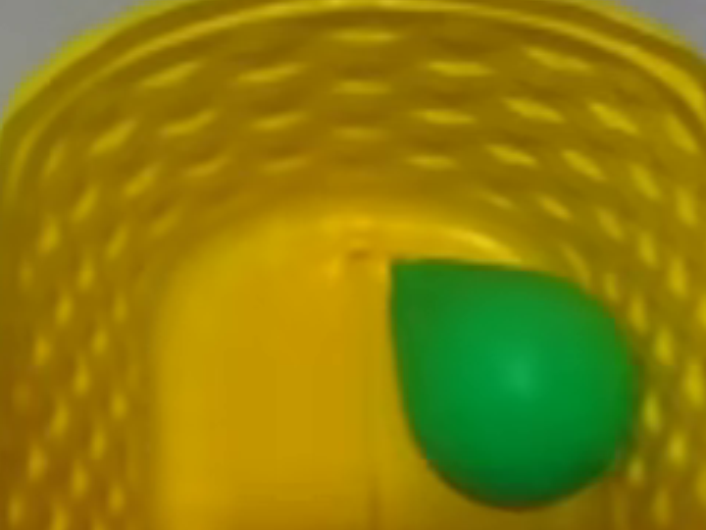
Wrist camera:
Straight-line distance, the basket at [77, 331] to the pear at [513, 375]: 4 inches.
